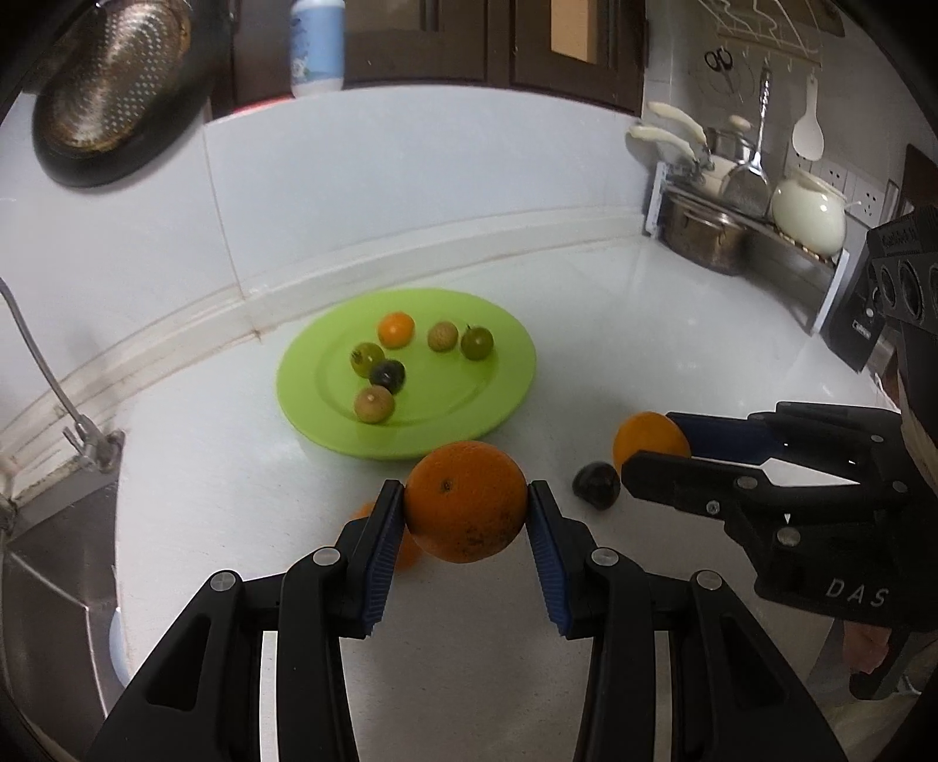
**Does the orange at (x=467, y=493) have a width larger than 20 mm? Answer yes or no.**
Yes.

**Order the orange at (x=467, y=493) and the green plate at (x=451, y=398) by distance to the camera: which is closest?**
orange

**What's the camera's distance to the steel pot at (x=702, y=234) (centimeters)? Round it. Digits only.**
49

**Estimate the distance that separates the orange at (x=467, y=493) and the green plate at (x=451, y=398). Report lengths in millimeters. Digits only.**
172

